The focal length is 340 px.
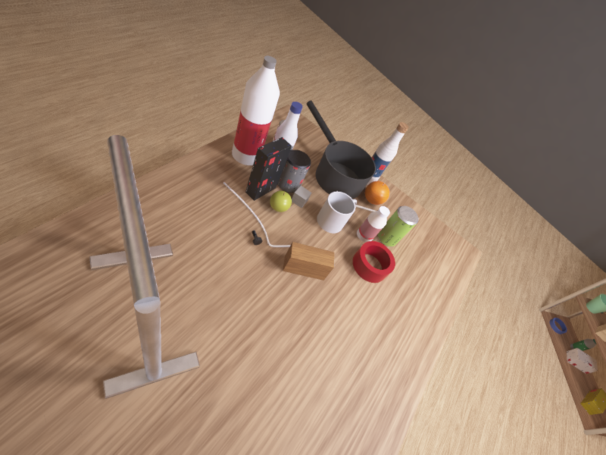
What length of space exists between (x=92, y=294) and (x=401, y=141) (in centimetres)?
246.3

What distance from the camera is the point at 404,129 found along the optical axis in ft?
3.217

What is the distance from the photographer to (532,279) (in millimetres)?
2187

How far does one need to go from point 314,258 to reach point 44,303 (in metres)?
0.549

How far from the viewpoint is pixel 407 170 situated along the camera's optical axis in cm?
245.5

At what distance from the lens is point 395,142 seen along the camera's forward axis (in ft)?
3.336

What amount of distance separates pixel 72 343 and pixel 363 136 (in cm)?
228.9

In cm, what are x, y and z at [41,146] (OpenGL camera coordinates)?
(-124.4, 38.4, -159.7)

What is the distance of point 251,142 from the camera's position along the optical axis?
0.946 metres

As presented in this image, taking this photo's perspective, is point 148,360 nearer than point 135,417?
Yes

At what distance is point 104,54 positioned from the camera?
212.4cm

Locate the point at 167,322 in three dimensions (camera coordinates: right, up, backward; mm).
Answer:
(-277, -194, -684)

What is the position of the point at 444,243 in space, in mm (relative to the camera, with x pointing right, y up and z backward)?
(460, -53, -1094)

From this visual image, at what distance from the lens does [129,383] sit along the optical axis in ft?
1.948

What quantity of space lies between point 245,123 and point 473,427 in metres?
1.572

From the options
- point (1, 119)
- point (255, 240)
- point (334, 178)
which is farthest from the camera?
point (1, 119)

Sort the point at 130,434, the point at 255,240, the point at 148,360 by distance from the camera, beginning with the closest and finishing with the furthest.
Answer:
the point at 148,360, the point at 130,434, the point at 255,240

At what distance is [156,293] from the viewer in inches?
14.67

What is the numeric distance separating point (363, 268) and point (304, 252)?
17.8cm

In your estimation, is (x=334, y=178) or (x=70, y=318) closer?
(x=70, y=318)

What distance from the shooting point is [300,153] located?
953 mm

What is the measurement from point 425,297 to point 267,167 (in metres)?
0.560

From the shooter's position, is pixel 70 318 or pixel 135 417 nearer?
pixel 135 417
